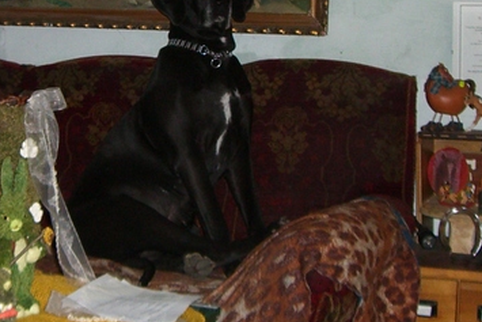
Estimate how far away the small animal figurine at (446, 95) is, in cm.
348.4
